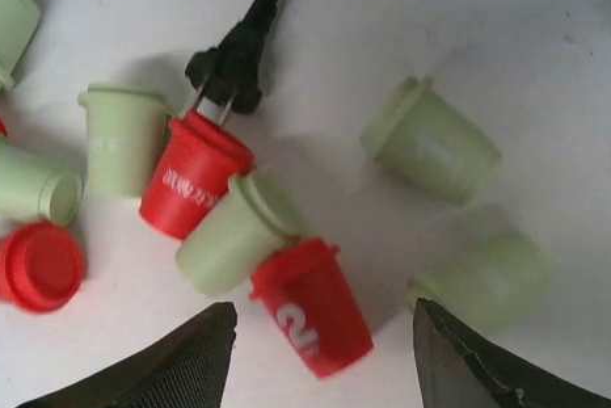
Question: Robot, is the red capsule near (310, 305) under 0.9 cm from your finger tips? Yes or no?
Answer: no

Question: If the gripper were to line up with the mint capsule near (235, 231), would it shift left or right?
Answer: I'm going with left.

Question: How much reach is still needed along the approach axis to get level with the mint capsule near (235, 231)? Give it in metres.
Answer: Around 0.039 m to go.

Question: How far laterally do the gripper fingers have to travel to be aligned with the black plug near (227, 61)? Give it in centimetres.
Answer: About 3.1 cm left.

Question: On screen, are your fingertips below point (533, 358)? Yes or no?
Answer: No.

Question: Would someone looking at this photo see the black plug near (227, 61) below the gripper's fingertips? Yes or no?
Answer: No.

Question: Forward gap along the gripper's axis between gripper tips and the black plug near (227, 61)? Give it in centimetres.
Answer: About 10.1 cm, forward only.

